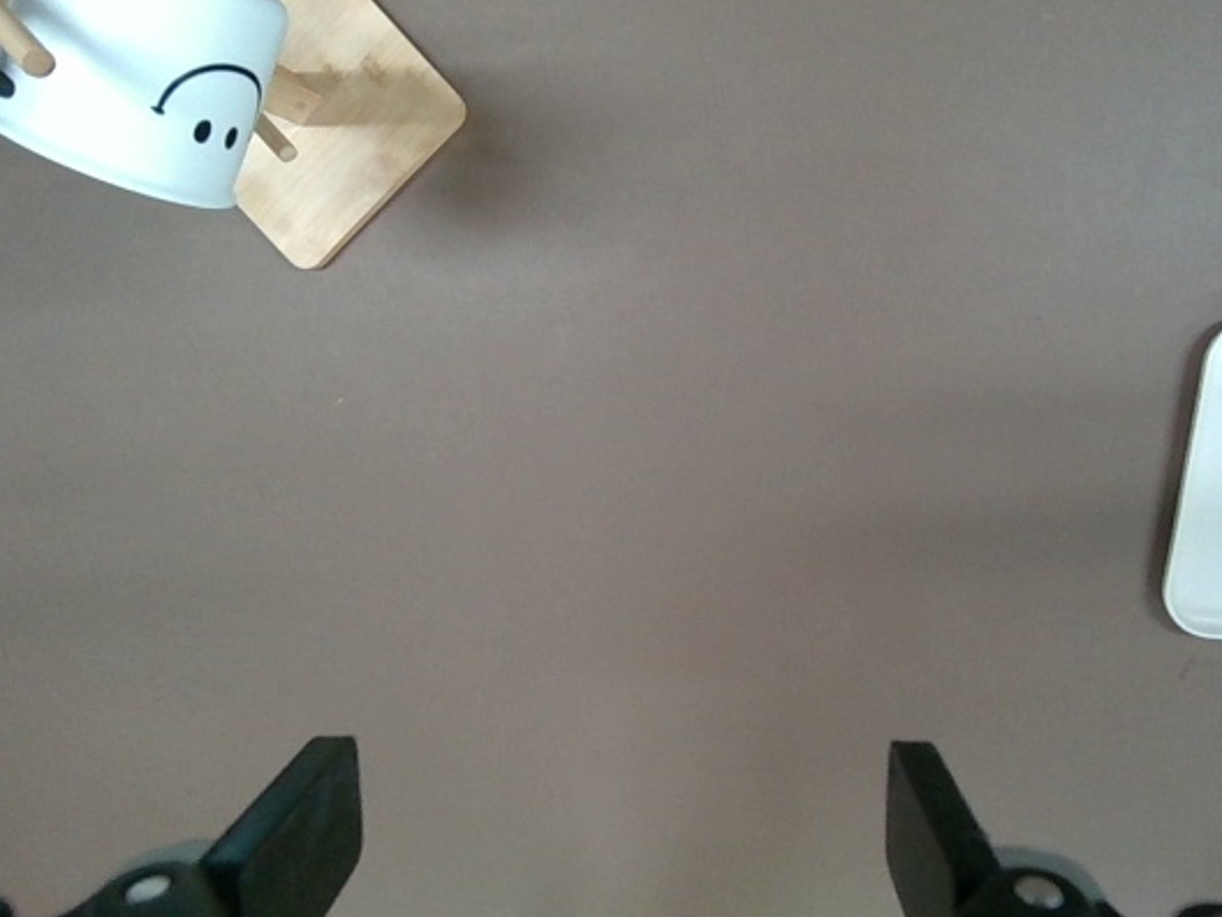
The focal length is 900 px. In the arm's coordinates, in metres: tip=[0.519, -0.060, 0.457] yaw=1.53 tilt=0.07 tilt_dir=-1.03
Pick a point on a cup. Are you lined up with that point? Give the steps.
Cup: at (160, 40)
Going straight down, the gripper lands at: (706, 454)
Offset right in the picture ≈ -0.177 m
Offset up in the picture ≈ 0.187 m
Picture right, in the arm's axes = (cos(yaw), sin(yaw)) = (cos(1.53), sin(1.53)) = (0.041, 0.999)
Picture up, in the arm's axes = (-sin(yaw), cos(yaw)) = (-0.999, 0.041)
Move = offset right · picture right + offset up · picture up = -0.177 · (0.041, 0.999) + 0.187 · (-0.999, 0.041) = (-0.194, -0.169) m
Goal = tip + move = (0.519, -0.060) + (-0.194, -0.169) = (0.325, -0.229) m
Length of the move = √((-0.194)² + (-0.169)²) = 0.257 m
Lined up (within 0.02 m)? 0.257 ≥ 0.02, so no
